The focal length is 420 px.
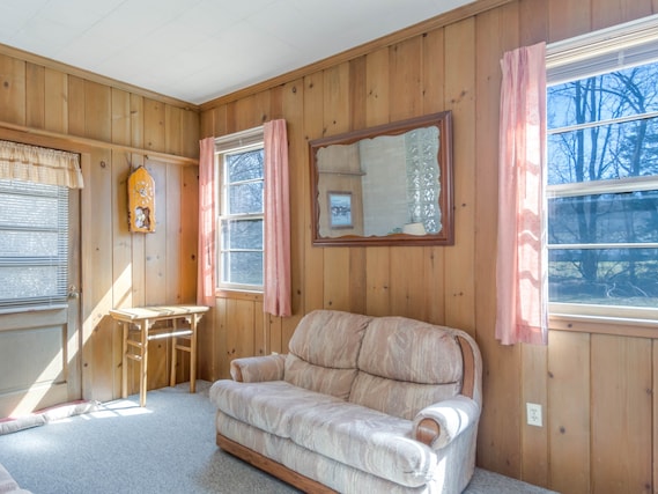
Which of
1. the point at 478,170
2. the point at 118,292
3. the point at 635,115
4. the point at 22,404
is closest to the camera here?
the point at 635,115

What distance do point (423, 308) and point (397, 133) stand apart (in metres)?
1.18

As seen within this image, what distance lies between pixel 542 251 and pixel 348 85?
1856mm

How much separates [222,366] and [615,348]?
3227 mm

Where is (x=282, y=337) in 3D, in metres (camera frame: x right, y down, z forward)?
(-0.39, 0.76, 3.59)

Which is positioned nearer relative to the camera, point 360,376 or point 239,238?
point 360,376

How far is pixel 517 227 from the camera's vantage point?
2.28 m

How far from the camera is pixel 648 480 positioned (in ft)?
6.59

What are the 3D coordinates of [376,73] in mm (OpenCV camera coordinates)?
(339, -1240, 3033)

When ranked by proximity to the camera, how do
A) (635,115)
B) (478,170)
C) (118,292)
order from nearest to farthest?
(635,115) → (478,170) → (118,292)

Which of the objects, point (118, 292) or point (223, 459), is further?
point (118, 292)

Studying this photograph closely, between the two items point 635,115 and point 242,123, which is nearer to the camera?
point 635,115

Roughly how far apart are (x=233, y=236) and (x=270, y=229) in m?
0.72

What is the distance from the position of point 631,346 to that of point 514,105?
136 centimetres

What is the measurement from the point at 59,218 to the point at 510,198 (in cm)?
331

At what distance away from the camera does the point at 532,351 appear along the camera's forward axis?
2.33 metres

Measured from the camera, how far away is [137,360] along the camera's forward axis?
361cm

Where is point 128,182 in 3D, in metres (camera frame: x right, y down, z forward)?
(-1.77, -0.57, 3.78)

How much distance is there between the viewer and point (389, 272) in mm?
2952

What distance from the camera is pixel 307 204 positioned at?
3.46 m

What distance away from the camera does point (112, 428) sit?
9.95 feet

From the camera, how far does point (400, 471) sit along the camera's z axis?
177cm

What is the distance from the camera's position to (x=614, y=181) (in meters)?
2.18
